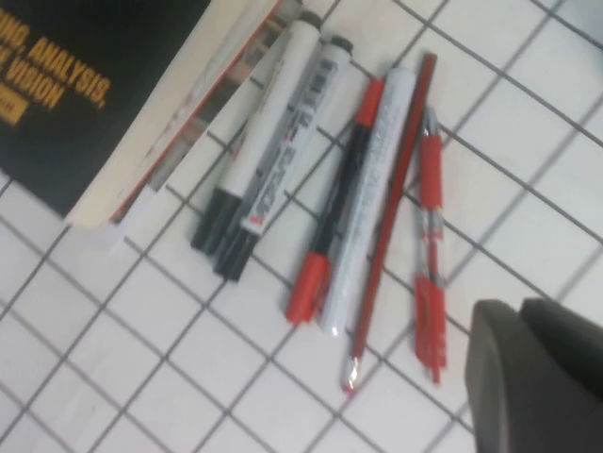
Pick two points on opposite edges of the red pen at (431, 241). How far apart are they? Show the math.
Physical span ≈ 14.0 cm
Opposite edges: (431, 108), (431, 370)
Span in the image = 370 - 108 = 262 px
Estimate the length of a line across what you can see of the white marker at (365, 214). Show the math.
Physical span ≈ 14.7 cm
Opposite edges: (333, 335), (404, 70)
Span in the image = √((404 - 333)² + (335 - 70)²) = 274 px
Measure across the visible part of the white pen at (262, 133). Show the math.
Physical span ≈ 1.6 cm
Opposite edges: (245, 126), (272, 138)
Span in the image = √((272 - 245)² + (138 - 126)²) = 30 px
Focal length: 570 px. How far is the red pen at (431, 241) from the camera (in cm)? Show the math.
Distance = focal length × physical span / span in the image = 570 × 14.0 / 262 = 30.5 cm
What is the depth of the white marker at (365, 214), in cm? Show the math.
Distance = focal length × physical span / span in the image = 570 × 14.7 / 274 = 30.6 cm
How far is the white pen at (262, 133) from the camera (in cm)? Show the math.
Distance = focal length × physical span / span in the image = 570 × 1.6 / 30 = 30.4 cm
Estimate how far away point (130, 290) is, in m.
0.34
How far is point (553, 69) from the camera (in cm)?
30.1
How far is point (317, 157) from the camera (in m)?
0.32
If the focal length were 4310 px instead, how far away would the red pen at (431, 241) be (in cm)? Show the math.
Distance = focal length × physical span / span in the image = 4310 × 14.0 / 262 = 230.3 cm
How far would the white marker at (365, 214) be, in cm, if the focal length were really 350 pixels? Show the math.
Distance = focal length × physical span / span in the image = 350 × 14.7 / 274 = 18.8 cm
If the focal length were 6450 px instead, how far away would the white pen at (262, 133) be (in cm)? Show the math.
Distance = focal length × physical span / span in the image = 6450 × 1.6 / 30 = 344.0 cm
